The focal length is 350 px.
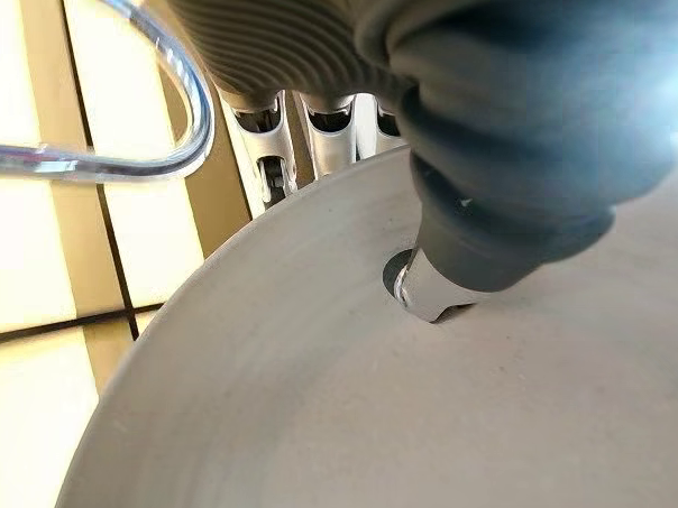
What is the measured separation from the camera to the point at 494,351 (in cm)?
11.7

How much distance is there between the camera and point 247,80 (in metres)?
0.09

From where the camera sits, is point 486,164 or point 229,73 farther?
point 229,73

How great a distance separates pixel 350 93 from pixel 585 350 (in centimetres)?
10.7

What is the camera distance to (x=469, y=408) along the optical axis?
110 millimetres

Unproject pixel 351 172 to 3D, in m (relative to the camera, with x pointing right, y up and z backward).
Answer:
(0.004, 0.024, -0.103)

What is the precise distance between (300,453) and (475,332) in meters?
0.07

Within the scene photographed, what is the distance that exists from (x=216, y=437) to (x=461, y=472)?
75mm

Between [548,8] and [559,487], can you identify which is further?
[559,487]

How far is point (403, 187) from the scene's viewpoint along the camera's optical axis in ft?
0.35

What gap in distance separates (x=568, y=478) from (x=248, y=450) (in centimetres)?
9.5

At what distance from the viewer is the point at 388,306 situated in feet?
0.39

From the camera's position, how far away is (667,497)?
8.7 cm

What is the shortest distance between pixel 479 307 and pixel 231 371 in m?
0.09

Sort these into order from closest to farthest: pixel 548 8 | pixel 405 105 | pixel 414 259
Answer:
pixel 548 8 < pixel 405 105 < pixel 414 259

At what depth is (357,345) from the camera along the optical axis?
120 mm

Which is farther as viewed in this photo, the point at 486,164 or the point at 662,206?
the point at 662,206

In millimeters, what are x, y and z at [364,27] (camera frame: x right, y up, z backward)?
(4, 36, -58)

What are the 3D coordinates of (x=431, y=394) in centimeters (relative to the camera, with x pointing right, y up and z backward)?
(3.1, -4.7, -11.3)

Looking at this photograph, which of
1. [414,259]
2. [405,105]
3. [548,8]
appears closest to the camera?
[548,8]

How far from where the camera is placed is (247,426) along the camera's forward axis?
108 mm

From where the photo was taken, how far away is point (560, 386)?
108 millimetres

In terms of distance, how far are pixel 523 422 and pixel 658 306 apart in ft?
0.18
